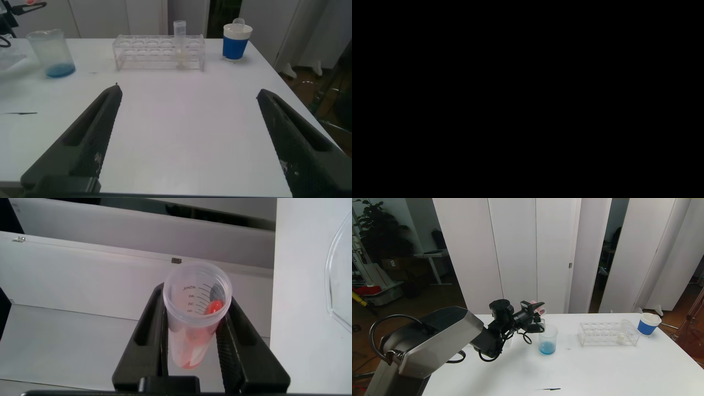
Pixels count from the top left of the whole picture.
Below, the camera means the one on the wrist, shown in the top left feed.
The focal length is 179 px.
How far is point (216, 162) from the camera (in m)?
0.276
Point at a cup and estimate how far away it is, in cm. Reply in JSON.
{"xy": [237, 40], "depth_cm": 48.6}
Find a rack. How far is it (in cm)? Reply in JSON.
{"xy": [159, 52], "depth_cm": 50.2}
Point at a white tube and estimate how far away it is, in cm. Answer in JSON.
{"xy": [180, 40], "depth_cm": 46.8}
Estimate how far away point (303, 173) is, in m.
0.077
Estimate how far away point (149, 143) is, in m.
0.304
